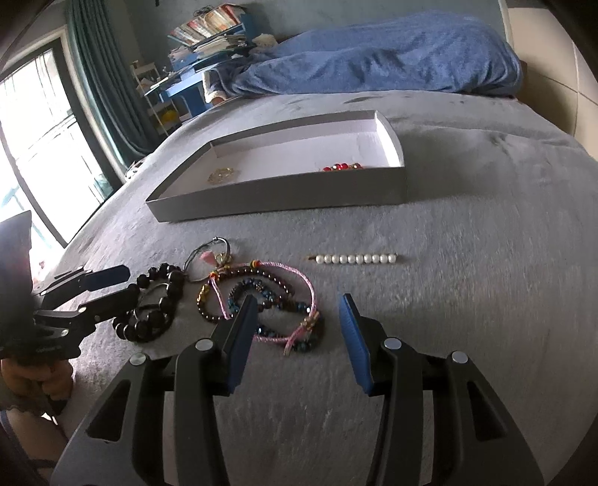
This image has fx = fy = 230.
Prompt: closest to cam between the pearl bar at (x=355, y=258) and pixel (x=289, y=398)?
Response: Pixel (x=289, y=398).

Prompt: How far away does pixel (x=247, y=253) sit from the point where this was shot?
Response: Roughly 18.7 centimetres.

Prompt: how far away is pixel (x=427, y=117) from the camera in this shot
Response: Roughly 33.6 centimetres.

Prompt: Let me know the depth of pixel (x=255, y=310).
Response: Roughly 11.0 centimetres.

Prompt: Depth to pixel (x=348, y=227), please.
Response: Roughly 17.9 centimetres.

